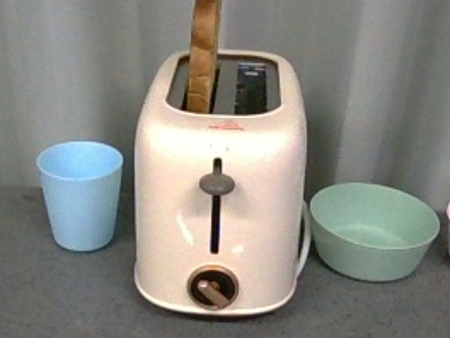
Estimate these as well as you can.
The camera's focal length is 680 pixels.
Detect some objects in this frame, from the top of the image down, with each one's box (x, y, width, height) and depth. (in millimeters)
cream toaster: [135, 46, 175, 270], 496 mm
light blue cup: [38, 142, 85, 109], 592 mm
green bowl: [310, 183, 130, 99], 682 mm

